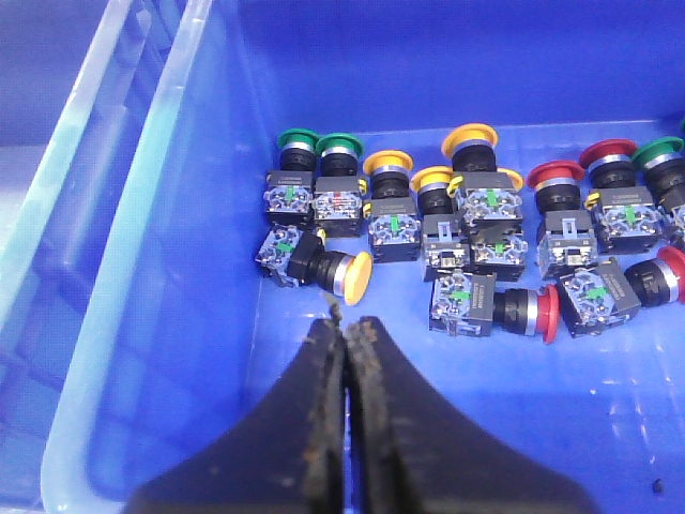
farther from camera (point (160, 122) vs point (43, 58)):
point (43, 58)
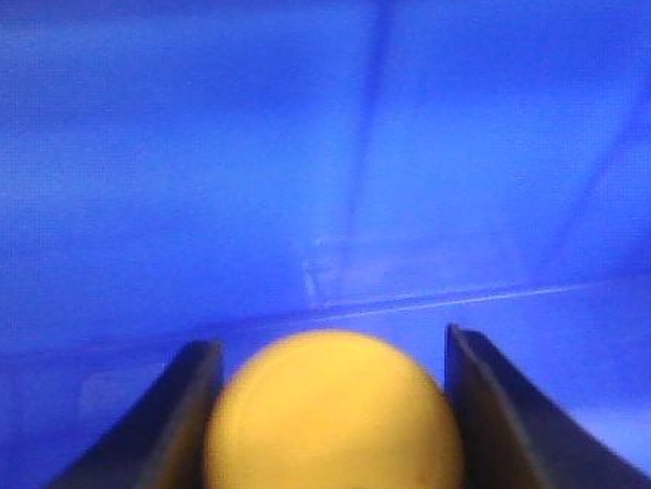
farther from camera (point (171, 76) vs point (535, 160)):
point (535, 160)
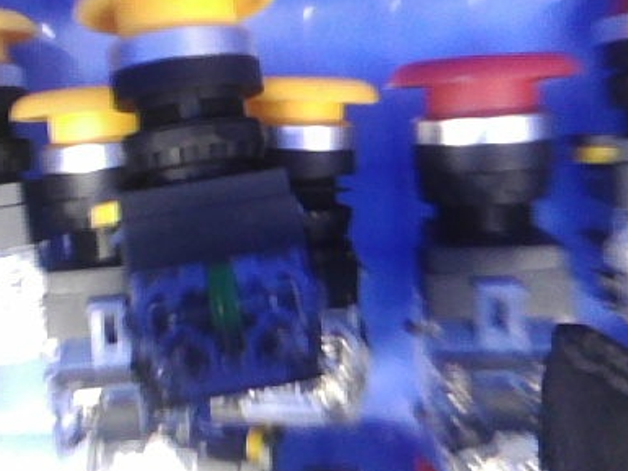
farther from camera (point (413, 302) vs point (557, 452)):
point (413, 302)
